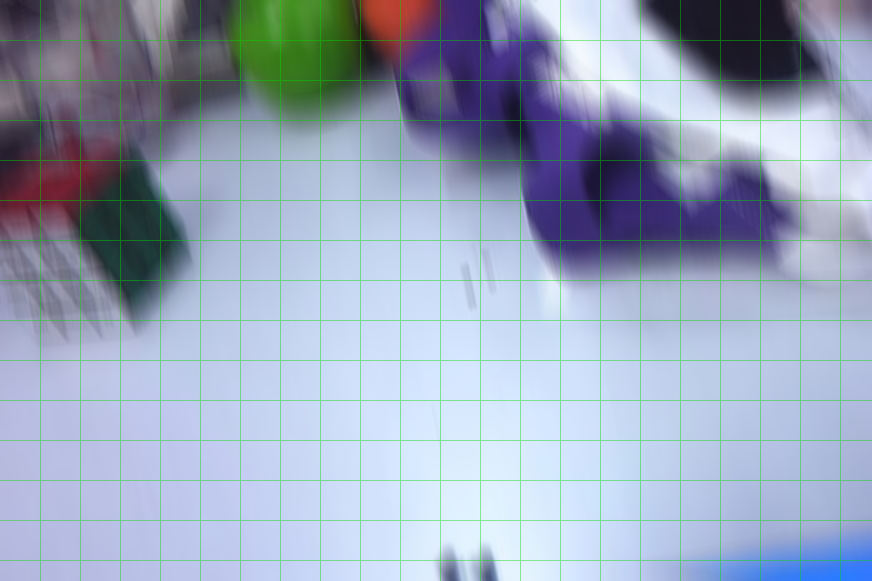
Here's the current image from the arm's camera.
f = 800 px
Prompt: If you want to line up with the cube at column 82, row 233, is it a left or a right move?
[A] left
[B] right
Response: [A]

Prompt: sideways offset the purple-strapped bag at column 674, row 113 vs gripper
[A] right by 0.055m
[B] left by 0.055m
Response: [A]

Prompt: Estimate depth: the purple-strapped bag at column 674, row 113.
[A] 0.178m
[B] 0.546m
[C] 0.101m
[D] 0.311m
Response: [D]

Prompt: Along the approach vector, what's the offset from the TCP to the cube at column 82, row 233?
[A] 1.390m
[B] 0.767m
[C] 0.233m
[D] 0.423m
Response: [C]

